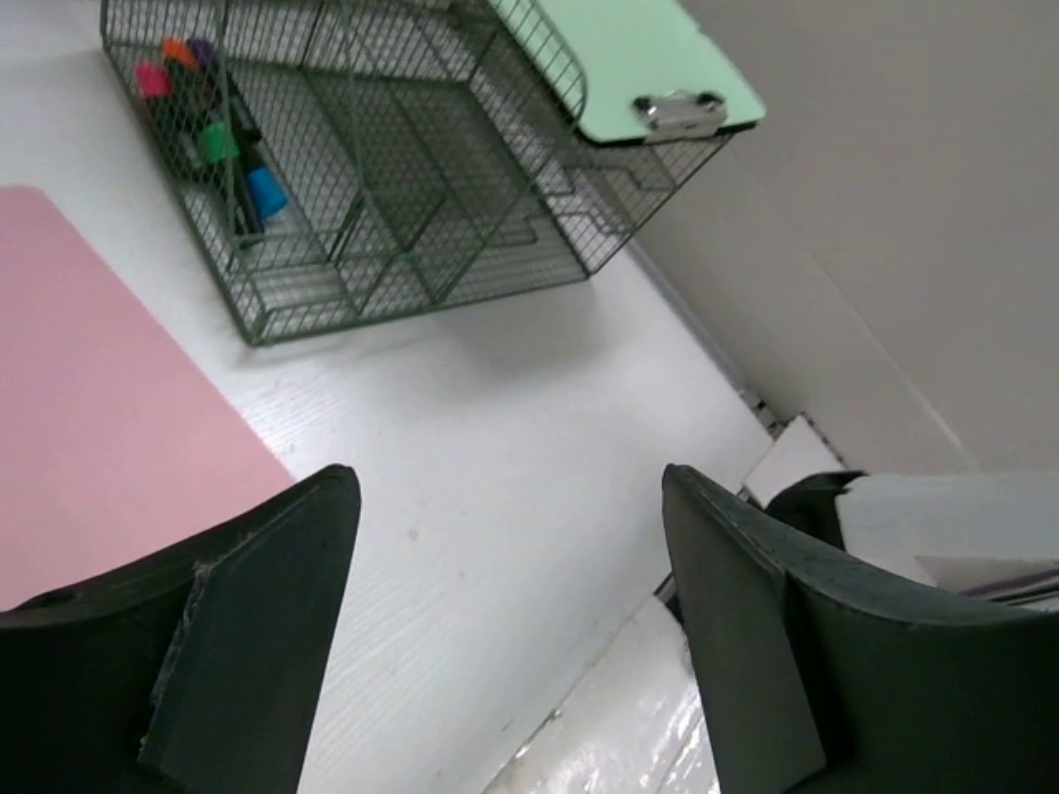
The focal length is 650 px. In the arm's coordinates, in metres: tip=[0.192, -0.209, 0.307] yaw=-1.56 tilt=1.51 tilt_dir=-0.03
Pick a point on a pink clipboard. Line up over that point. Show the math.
Pink clipboard: at (129, 455)
Spot straight below the gripper: (248, 701)
Error right in the image ≈ -0.101 m
Error up in the image ≈ 0.128 m
Image right, in the arm's axes = (cos(yaw), sin(yaw)) = (cos(-1.56), sin(-1.56)) = (0.011, -1.000)
Image up, in the arm's axes = (-sin(yaw), cos(yaw)) = (1.000, 0.011)
Move = error right · image right + error up · image up = -0.101 · (0.011, -1.000) + 0.128 · (1.000, 0.011) = (0.127, 0.102) m
Target = tip + move = (0.192, -0.209) + (0.127, 0.102) = (0.319, -0.107) m
Length of the move = √(0.127² + 0.102²) = 0.163 m
Lined up to begin with (within 0.02 m)? 0.163 ≥ 0.02, so no
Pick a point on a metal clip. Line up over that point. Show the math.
Metal clip: at (674, 116)
Spot straight below the gripper: (248, 701)
Error right in the image ≈ 0.165 m
Error up in the image ≈ 0.378 m
Image right, in the arm's axes = (cos(yaw), sin(yaw)) = (cos(-1.56), sin(-1.56)) = (0.011, -1.000)
Image up, in the arm's axes = (-sin(yaw), cos(yaw)) = (1.000, 0.011)
Move = error right · image right + error up · image up = 0.165 · (0.011, -1.000) + 0.378 · (1.000, 0.011) = (0.380, -0.161) m
Target = tip + move = (0.192, -0.209) + (0.380, -0.161) = (0.572, -0.370) m
Length of the move = √(0.380² + (-0.161)²) = 0.413 m
Lined up to begin with (within 0.02 m)? 0.413 ≥ 0.02, so no
